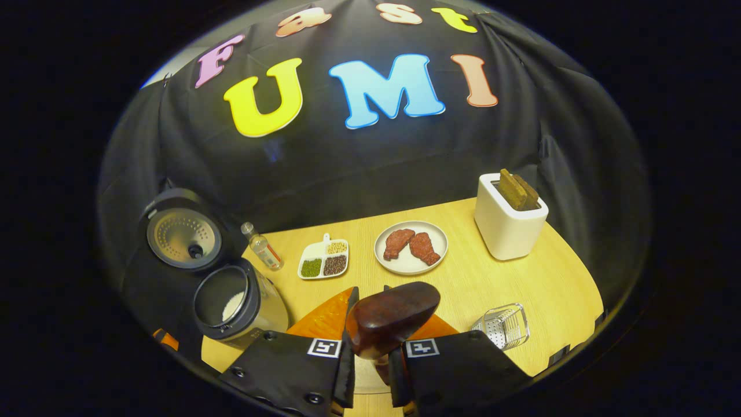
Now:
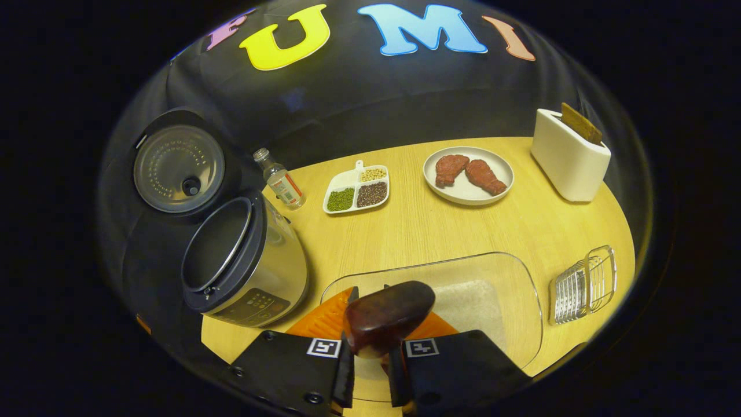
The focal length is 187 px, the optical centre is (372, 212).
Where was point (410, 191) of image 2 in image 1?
[364, 263]
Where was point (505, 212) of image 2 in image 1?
[437, 278]
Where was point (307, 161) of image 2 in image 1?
[284, 226]
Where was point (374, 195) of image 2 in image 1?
[337, 266]
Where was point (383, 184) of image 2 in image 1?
[344, 257]
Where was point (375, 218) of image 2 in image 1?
[337, 284]
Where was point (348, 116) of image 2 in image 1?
[318, 191]
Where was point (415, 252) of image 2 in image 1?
hidden
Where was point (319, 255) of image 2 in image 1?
[296, 309]
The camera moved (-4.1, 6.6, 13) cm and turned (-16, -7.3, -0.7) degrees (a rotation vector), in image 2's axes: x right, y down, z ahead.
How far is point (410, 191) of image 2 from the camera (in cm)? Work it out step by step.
In image 1: (364, 263)
Lens distortion: too large to triangulate
Depth by eye ≈ 40.7 cm
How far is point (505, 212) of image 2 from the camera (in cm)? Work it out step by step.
In image 1: (437, 278)
Lens distortion: too large to triangulate
Depth by eye ≈ 29.0 cm
